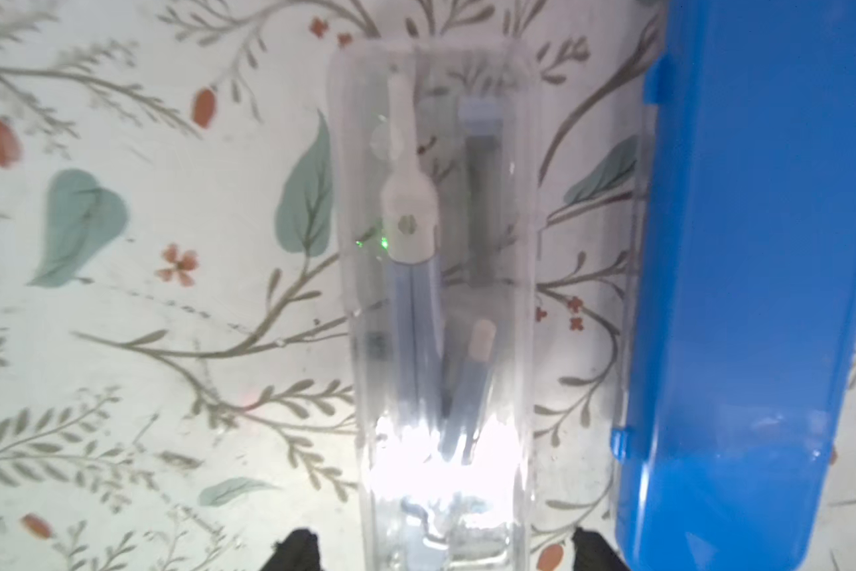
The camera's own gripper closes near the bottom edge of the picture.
How far past the fingertips, in the pointing direction, is the frosted plastic case near (430, 105) (m)? Use a full sentence. -> The fingertips would draw level with the frosted plastic case near (430, 105) after a forward move of 0.055 metres.
pointing at the frosted plastic case near (430, 105): required horizontal and vertical move
(in m) Use a full sentence. -> To line the gripper up with the frosted plastic case near (430, 105), it should move 0.005 metres to the left and 0.080 metres up.
gripper has to go right for the blue case near (780, 80)? -> yes
As viewed from the wrist camera, by how much is the blue case near (780, 80) above or below the gripper's line (m)? Use a full sentence. -> Seen from the wrist camera, the blue case near (780, 80) sits off the gripper axis vertically, at 0.086 metres up.
In this picture, how far from the camera is the blue case near (780, 80) (m)? Use a full sentence. -> Along the camera's viewing axis, the blue case near (780, 80) is 0.094 metres out.
